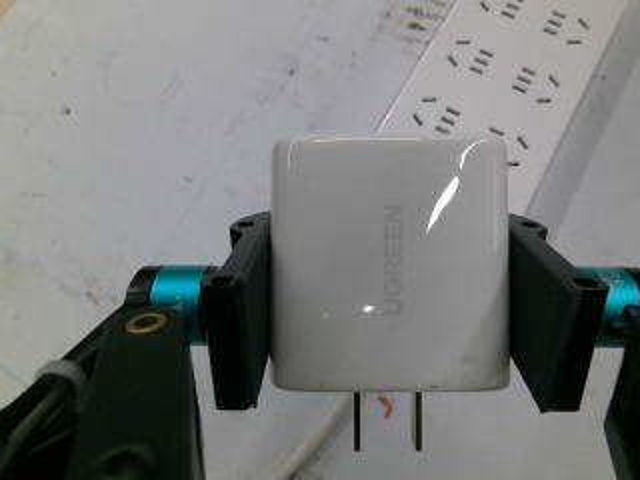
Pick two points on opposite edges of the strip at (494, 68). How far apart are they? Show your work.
True size: about 8.7 cm
Endpoints: (435, 40), (575, 108)
Size in pixels = sqrt((575 - 435)^2 + (108 - 40)^2) = 156 px
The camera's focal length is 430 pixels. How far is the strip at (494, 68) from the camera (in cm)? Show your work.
Distance = focal length * true size / size in pixels = 430 * 8.7 / 156 = 24.0 cm
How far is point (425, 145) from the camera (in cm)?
8.8
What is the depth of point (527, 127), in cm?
22.9
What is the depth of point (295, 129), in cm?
26.9
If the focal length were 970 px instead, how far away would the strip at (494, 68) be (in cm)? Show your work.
Distance = focal length * true size / size in pixels = 970 * 8.7 / 156 = 54.1 cm
